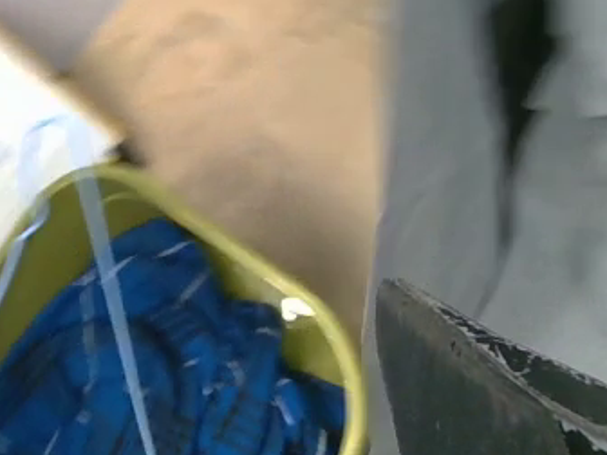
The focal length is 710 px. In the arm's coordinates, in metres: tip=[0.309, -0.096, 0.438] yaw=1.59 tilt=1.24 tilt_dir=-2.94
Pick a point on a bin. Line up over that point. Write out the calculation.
Bin: pixel (136, 192)
Where the gripper would land: (452, 395)
Offset right in the picture: about -0.179 m
Offset up in the picture: about 0.136 m
Picture right, in the arm's axes = (cos(yaw), sin(yaw)) = (cos(1.59), sin(1.59)) = (-0.019, 1.000)
Picture up, in the arm's axes = (-sin(yaw), cos(yaw)) = (-1.000, -0.019)
Move = offset right * picture right + offset up * picture up = -0.179 * (-0.019, 1.000) + 0.136 * (-1.000, -0.019) = (-0.133, -0.182) m
New position = tip + move = (0.309, -0.096) + (-0.133, -0.182) = (0.176, -0.278) m
Length of the move = sqrt((-0.133)^2 + (-0.182)^2) = 0.225 m
Lined up before the move (within 0.02 m)? 0.225 >= 0.02, so no
